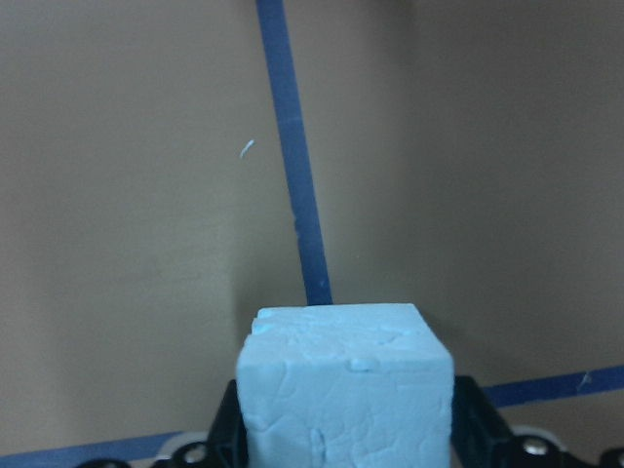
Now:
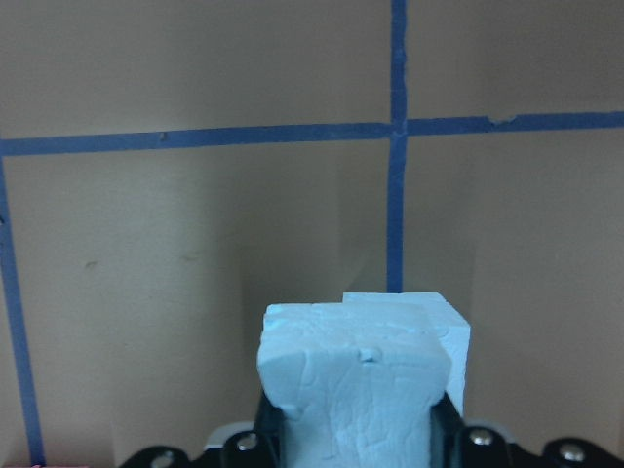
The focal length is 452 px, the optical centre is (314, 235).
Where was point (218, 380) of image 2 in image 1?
out of view
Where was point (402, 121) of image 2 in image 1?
out of view
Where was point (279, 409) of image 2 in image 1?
on the gripper
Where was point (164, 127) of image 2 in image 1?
[587, 364]
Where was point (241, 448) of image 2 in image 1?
on the gripper
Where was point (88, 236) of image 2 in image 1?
out of view
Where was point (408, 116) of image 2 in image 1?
out of view
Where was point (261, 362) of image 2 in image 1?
moved
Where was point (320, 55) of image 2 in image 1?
out of view
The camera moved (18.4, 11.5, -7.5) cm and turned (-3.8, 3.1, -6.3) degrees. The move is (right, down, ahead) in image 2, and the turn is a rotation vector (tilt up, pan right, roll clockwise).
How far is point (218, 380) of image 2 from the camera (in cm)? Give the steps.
Same point in image 1: out of view, so can't triangulate
Estimated depth ≈ 29.7 cm
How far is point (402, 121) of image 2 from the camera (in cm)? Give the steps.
Same point in image 1: out of view, so can't triangulate
Estimated depth ≈ 27.0 cm
